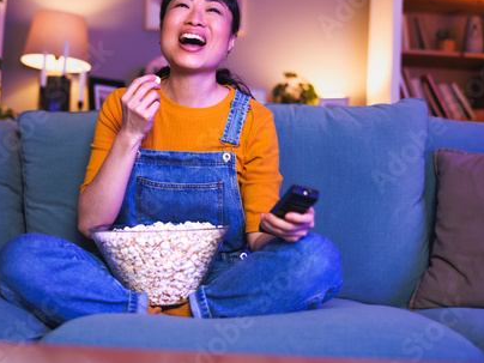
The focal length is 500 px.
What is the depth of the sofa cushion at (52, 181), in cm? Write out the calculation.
Edge pixels: (59, 112), (57, 237)
Physical size ≈ 34.8 cm
Size in pixels = sqrt((59 - 57)^2 + (237 - 112)^2) = 125 px
Depth = focal length * physical size / size in pixels = 500 * 34.8 / 125 = 139.2 cm
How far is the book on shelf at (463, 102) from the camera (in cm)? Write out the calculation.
Edge pixels: (452, 82), (475, 120)
Physical size ≈ 30.2 cm
Size in pixels = sqrt((475 - 452)^2 + (120 - 82)^2) = 44 px
Depth = focal length * physical size / size in pixels = 500 * 30.2 / 44 = 343.2 cm
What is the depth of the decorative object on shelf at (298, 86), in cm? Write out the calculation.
Edge pixels: (271, 97), (319, 97)
Physical size ≈ 32.3 cm
Size in pixels = 319 - 271 = 48 px
Depth = focal length * physical size / size in pixels = 500 * 32.3 / 48 = 336.5 cm
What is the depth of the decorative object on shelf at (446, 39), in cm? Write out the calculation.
Edge pixels: (446, 28), (446, 51)
Physical size ≈ 16.3 cm
Size in pixels = 51 - 28 = 23 px
Depth = focal length * physical size / size in pixels = 500 * 16.3 / 23 = 354.3 cm
